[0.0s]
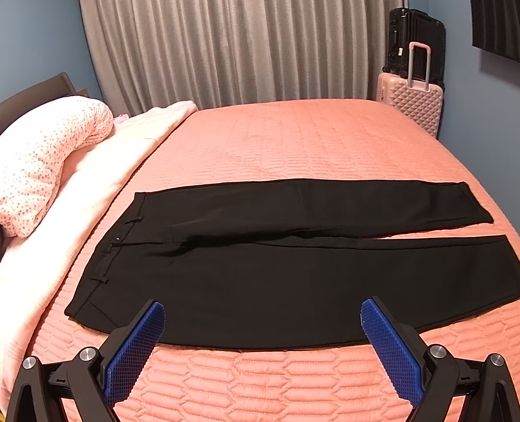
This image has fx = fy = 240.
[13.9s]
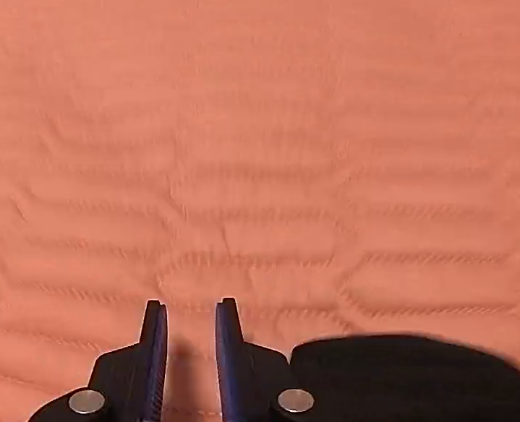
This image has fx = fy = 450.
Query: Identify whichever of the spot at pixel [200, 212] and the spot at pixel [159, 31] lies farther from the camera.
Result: spot at pixel [159, 31]
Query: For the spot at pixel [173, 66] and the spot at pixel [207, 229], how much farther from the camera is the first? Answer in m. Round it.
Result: 0.07
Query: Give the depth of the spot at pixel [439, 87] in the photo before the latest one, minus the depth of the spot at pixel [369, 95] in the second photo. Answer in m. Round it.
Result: 0.92
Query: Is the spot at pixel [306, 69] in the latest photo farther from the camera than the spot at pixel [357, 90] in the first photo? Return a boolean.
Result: false
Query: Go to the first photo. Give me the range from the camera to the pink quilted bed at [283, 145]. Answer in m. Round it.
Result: 0.83
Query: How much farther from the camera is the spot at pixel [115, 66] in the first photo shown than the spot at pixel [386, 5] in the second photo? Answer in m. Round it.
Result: 1.26
